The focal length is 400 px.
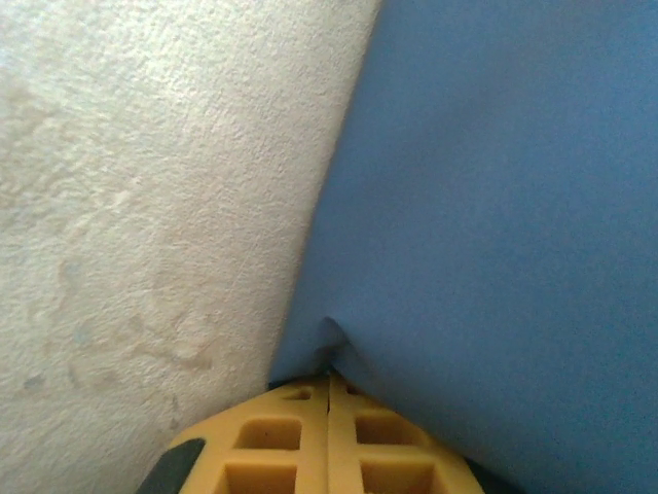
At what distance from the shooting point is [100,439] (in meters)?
0.06

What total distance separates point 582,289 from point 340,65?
64 millimetres

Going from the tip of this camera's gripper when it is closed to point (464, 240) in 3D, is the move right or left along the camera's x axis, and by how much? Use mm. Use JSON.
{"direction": "right", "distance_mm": 21}

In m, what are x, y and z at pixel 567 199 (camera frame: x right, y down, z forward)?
(0.034, -0.006, 0.055)

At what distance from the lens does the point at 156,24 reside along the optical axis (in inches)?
2.39

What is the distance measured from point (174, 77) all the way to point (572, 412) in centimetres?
7.4

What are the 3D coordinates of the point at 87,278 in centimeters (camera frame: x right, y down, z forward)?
(-3.5, 0.5, 5.9)

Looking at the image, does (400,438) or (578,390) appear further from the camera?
(400,438)

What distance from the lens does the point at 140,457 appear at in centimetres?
6.8

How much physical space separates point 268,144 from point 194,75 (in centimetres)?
1.8

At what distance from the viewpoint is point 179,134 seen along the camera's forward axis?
65 millimetres

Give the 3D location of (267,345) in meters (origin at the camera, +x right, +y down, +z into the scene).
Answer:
(-0.012, 0.021, 0.083)

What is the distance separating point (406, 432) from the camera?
0.07m

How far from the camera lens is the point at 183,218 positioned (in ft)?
0.22

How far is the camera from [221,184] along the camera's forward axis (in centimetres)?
7.2

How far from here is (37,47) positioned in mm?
51

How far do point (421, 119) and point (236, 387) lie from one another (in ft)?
0.21

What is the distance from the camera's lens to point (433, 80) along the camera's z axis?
0.08 metres

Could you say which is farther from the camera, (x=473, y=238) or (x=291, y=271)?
(x=291, y=271)

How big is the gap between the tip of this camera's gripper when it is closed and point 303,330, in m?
0.02

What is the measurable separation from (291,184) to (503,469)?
0.06 metres

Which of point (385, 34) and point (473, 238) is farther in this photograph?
point (385, 34)

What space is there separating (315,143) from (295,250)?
0.075 ft

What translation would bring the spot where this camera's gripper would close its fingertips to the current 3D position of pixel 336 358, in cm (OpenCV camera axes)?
(0.2, -1.2, -1.5)
